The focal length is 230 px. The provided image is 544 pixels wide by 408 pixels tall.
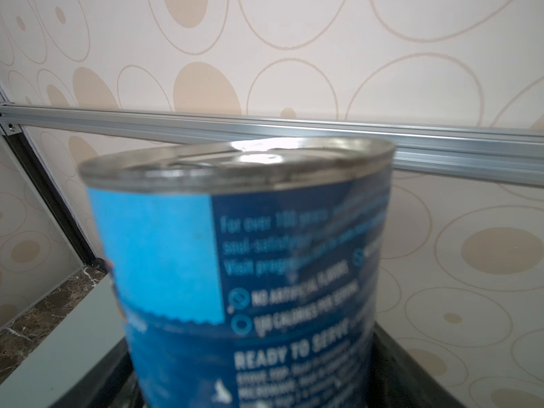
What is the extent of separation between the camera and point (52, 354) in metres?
0.13

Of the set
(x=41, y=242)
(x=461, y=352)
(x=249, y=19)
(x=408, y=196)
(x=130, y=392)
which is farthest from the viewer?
(x=41, y=242)

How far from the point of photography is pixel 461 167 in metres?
0.19

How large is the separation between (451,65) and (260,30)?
0.16m

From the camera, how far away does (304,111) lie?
24.1 cm

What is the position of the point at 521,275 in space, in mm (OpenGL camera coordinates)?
(248, -67, -246)

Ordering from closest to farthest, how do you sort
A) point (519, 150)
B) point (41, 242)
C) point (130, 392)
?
point (130, 392) → point (519, 150) → point (41, 242)

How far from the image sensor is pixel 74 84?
1.166 ft

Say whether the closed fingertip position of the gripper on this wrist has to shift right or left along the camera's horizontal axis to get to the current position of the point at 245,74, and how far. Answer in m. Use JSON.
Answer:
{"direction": "left", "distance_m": 0.022}

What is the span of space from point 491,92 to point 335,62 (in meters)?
0.12

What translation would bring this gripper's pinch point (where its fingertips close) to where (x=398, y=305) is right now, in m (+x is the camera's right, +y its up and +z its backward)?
(0.181, -0.082, -0.235)

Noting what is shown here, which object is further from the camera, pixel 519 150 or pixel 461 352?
pixel 461 352

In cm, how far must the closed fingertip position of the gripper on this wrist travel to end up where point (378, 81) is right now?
21.1

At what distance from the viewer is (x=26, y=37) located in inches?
13.54

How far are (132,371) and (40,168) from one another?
725 mm

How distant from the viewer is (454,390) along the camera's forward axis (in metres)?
0.36

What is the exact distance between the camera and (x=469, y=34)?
171mm

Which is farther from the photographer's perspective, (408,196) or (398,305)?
(398,305)

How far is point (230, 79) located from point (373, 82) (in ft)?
0.48

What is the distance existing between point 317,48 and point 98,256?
0.82m

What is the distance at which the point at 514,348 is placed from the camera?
291 mm

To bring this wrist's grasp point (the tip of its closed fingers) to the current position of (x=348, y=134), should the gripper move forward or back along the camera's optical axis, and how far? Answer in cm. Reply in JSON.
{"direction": "forward", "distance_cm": 12.4}

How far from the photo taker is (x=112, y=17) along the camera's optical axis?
0.27 meters

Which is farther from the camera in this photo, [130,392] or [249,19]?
[249,19]

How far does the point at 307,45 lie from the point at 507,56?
144 millimetres

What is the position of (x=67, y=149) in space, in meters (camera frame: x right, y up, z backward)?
(-0.449, 0.112, -0.466)

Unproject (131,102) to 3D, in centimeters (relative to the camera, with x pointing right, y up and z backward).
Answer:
(-21.1, 14.3, -32.6)
